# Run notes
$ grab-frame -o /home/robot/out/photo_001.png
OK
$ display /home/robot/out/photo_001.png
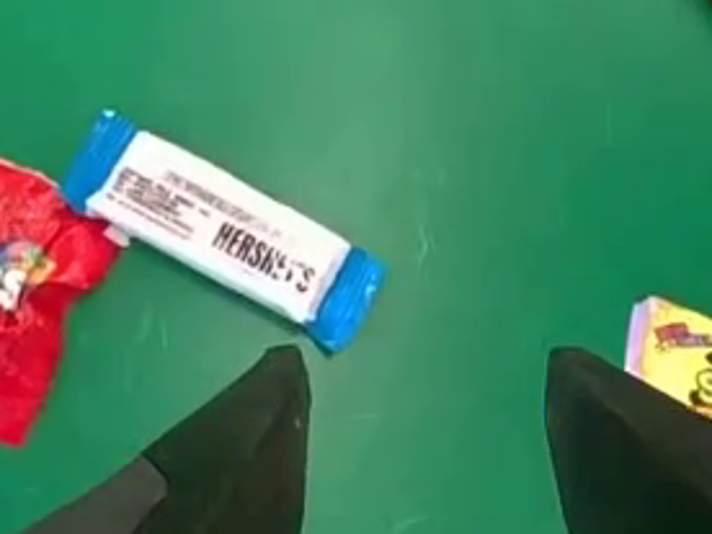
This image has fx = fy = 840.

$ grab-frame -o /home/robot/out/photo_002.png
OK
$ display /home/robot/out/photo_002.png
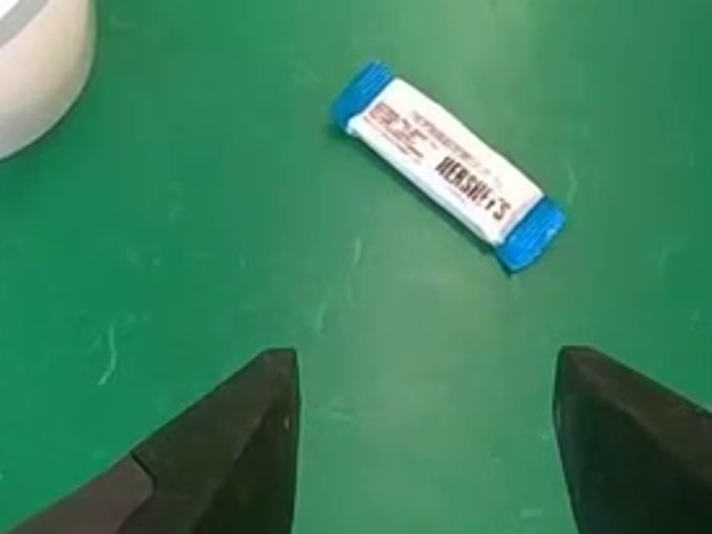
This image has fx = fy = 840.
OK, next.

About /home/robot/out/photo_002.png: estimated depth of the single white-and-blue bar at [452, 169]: 12.2 inches
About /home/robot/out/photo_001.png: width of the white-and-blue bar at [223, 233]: 1.2 inches
